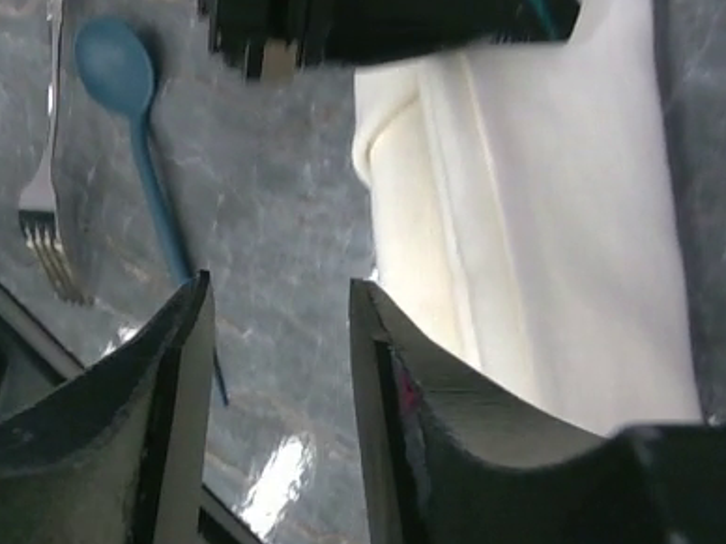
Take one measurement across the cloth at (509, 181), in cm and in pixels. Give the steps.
True span ≈ 9.3 cm
Edge pixels: (373, 198), (667, 163)
Apparent span = √((667 - 373)² + (198 - 163)²) = 296 px
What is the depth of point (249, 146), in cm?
29.8
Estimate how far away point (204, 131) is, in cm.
30.9
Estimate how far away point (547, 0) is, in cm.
18.5
